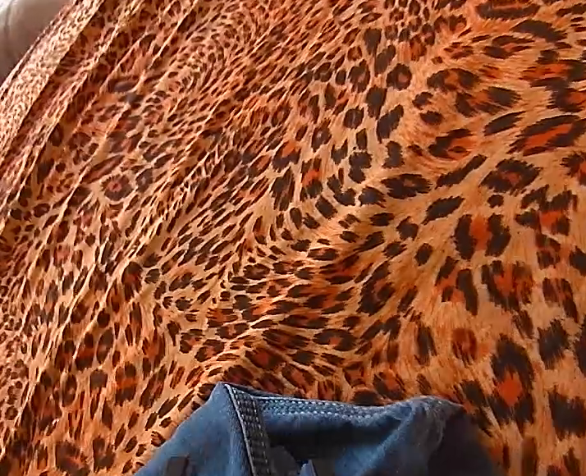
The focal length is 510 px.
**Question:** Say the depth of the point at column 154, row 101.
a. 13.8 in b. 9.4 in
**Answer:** a. 13.8 in

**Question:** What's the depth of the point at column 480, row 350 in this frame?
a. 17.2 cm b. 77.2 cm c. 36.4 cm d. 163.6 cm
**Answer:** a. 17.2 cm

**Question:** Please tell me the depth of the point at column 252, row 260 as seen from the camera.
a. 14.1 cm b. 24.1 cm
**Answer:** b. 24.1 cm

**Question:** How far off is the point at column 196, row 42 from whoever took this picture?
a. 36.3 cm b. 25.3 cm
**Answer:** a. 36.3 cm

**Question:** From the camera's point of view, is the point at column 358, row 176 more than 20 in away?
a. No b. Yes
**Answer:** a. No

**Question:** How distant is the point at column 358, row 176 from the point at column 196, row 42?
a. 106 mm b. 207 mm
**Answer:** b. 207 mm

